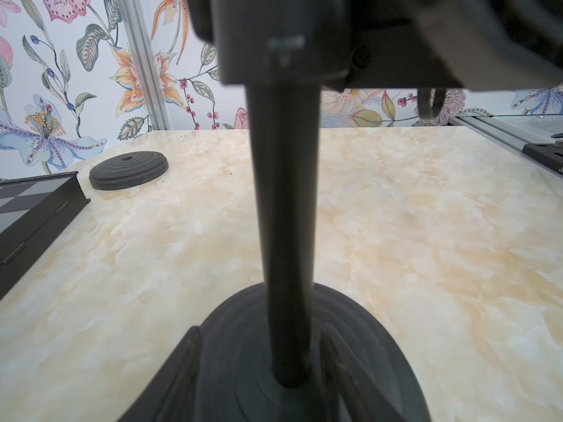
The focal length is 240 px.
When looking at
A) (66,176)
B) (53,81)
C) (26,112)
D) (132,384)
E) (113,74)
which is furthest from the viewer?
(113,74)

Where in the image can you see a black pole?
(287,219)

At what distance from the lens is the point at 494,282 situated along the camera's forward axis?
17.2cm

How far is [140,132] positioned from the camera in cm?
59.9

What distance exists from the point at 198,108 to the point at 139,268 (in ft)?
1.795

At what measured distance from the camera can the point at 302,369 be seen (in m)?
0.086

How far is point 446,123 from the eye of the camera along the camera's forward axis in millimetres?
538

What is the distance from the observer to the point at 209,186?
30.9 cm

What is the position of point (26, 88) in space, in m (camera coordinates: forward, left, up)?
(0.357, 0.429, 0.193)

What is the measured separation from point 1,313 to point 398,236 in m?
0.308

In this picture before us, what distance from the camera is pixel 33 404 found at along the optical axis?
0.365 ft

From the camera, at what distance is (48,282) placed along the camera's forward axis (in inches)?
6.89

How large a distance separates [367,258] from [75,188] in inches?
12.69

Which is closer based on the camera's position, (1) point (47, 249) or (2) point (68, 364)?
(2) point (68, 364)

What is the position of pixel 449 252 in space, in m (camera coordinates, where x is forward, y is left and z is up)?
(0.197, -0.129, -0.030)

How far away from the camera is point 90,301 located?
161 millimetres

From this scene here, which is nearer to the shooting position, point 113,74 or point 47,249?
point 47,249

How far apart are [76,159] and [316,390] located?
58.0 centimetres
